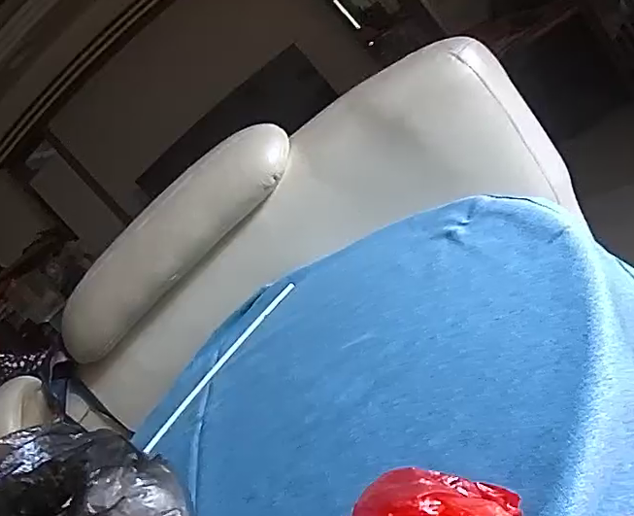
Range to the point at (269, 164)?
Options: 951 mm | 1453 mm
951 mm
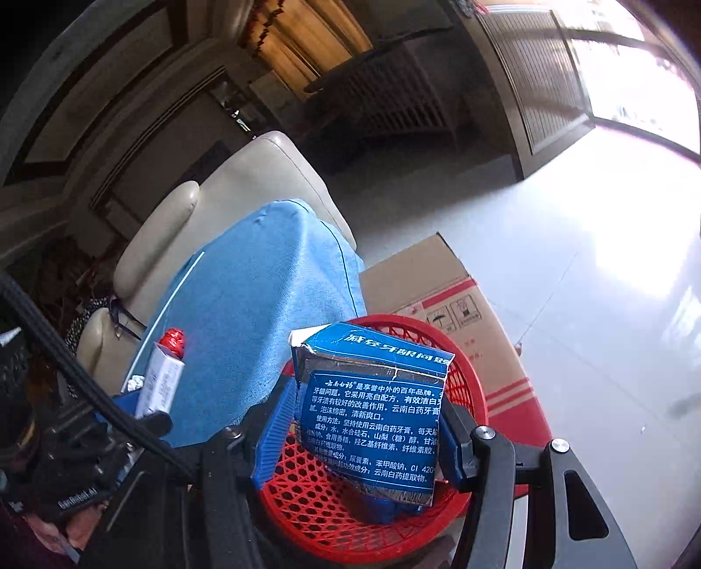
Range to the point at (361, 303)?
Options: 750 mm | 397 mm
397 mm
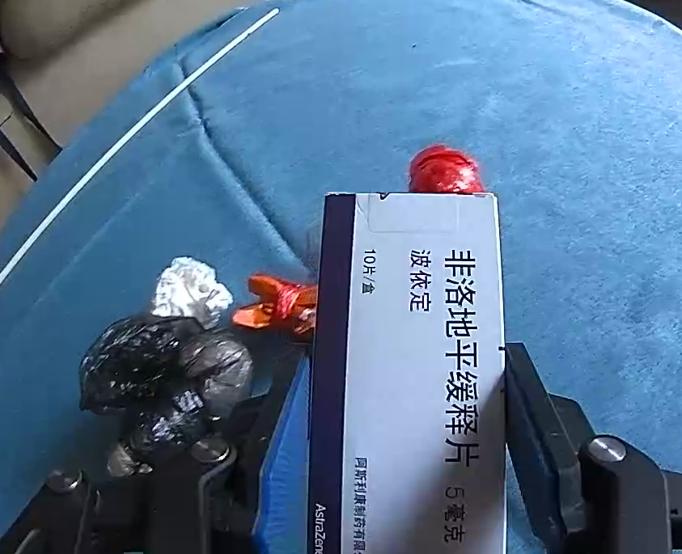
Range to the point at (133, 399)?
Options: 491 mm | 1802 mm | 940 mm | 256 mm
256 mm
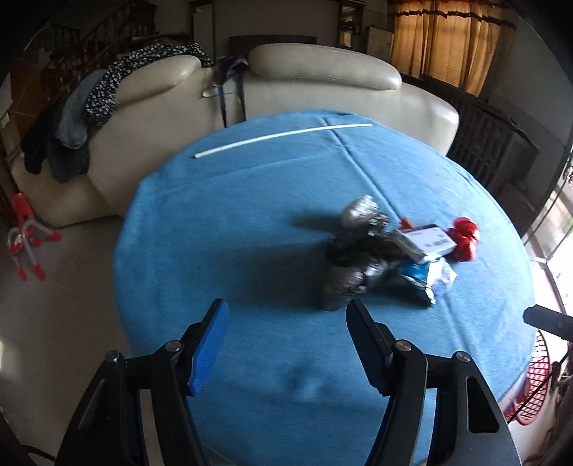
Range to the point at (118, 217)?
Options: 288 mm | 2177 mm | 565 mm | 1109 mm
1109 mm
